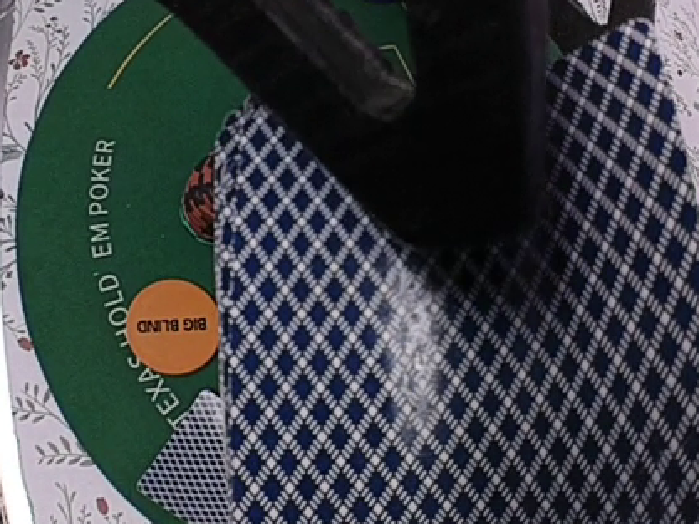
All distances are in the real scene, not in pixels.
The segment joining point (x=37, y=417) and point (x=510, y=181) has a length of 27 cm.
In camera coordinates, point (x=37, y=417) has a depth of 25 cm.
The camera depth at point (x=34, y=417) is 24 cm.
